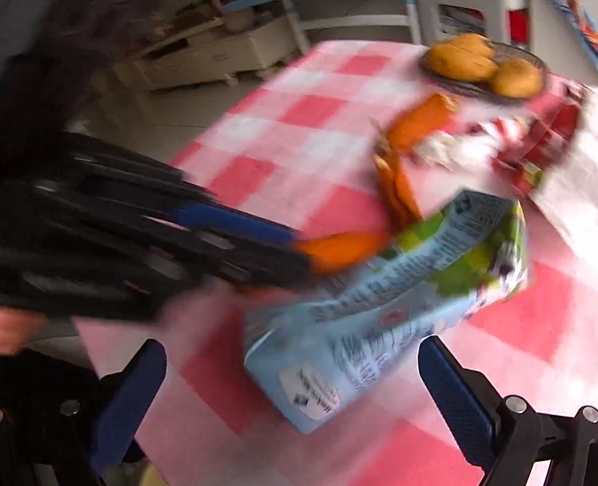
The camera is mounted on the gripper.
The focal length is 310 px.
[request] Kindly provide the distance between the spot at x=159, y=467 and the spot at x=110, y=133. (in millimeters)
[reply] roughly 2784 mm
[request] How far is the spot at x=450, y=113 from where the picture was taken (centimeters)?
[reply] roughly 22.5 cm
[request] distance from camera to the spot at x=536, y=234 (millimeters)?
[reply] roughly 140 mm
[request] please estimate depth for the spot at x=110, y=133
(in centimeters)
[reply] roughly 217.8 cm
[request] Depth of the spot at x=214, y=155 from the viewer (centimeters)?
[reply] roughly 28.2 cm
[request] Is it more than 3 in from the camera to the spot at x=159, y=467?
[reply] yes
